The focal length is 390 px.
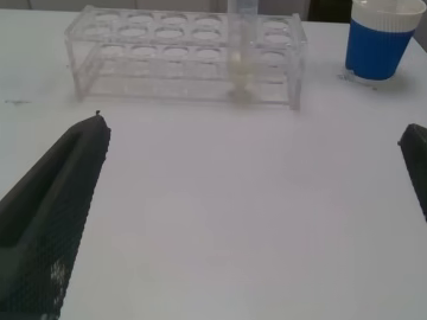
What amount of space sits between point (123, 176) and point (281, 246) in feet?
0.474

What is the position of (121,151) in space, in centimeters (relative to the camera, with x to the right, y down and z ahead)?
(-8.4, -0.7, 35.4)

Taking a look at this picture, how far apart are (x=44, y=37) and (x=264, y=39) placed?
324mm

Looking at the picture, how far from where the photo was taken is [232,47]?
1.242 feet

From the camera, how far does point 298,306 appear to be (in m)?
0.246

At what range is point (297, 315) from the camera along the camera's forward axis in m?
0.241

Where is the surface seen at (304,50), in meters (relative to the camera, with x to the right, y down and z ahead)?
(0.091, -0.110, 0.380)

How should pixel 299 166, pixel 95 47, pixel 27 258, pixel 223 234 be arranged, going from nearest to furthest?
1. pixel 27 258
2. pixel 223 234
3. pixel 299 166
4. pixel 95 47

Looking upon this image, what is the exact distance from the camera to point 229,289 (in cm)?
25.4

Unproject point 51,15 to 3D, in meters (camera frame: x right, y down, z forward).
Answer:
(-0.249, -0.222, 0.589)

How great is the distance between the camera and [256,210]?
30.4cm

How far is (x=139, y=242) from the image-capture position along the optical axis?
282 millimetres

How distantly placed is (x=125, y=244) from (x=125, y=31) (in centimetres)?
23.5

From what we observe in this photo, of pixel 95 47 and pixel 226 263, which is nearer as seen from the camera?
pixel 226 263

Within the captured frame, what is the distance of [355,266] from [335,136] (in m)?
0.146

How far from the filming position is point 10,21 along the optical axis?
57.2cm

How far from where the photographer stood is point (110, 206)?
305 millimetres

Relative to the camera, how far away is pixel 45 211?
84mm

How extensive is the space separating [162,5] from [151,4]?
60 millimetres

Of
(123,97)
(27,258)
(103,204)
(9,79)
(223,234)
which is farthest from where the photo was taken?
(9,79)

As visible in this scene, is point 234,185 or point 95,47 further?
point 95,47

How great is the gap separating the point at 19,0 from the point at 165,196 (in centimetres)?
140.5

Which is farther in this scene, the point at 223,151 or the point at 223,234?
the point at 223,151
